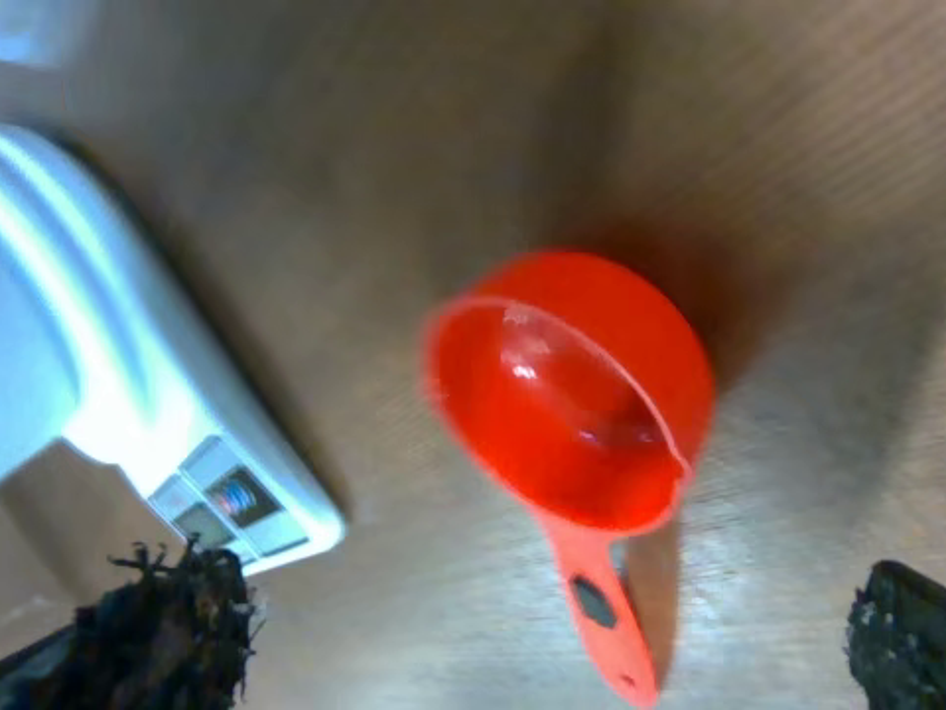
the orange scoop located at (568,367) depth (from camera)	14 centimeters.
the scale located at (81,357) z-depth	24 centimeters.
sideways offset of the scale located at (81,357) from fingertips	Left by 18 centimeters.
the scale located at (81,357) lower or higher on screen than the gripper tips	Higher.
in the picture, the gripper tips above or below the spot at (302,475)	Below.
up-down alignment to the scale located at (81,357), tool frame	Down by 3 centimeters.
